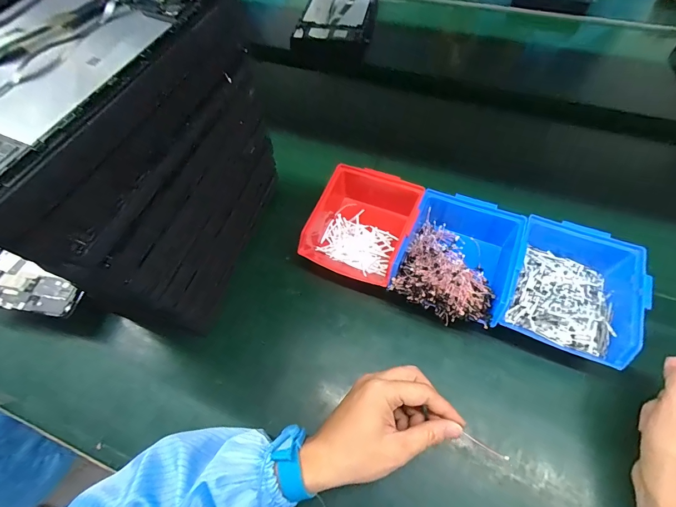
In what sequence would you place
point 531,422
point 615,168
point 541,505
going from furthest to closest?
1. point 615,168
2. point 531,422
3. point 541,505

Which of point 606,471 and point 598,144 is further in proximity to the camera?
point 598,144

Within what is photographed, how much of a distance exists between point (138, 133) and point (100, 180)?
0.039 m

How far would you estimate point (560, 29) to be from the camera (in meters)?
0.933

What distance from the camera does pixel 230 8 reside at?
11.16 inches

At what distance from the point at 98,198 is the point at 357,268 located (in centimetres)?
28.7

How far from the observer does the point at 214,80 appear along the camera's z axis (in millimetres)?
280

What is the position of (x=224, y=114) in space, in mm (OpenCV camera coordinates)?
(-102, -125, 311)

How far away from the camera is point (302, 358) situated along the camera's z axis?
1.322 feet

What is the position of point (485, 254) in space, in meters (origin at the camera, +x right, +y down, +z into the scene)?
(0.190, 0.001, 0.446)

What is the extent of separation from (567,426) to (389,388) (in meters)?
0.200

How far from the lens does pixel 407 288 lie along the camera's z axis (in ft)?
1.220

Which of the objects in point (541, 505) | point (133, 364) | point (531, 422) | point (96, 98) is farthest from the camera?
point (133, 364)

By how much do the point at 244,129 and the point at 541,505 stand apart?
0.461 meters

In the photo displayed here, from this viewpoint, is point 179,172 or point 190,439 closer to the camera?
point 179,172

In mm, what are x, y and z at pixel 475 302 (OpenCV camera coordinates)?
(148, 52, 373)

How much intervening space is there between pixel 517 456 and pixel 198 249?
1.236 ft

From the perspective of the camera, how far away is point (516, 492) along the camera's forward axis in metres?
0.327

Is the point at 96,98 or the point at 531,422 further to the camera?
the point at 531,422

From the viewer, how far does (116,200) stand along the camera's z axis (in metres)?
0.229

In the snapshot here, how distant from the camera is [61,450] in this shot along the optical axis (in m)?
0.767

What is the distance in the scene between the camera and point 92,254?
228 millimetres

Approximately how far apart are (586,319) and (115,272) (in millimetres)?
456
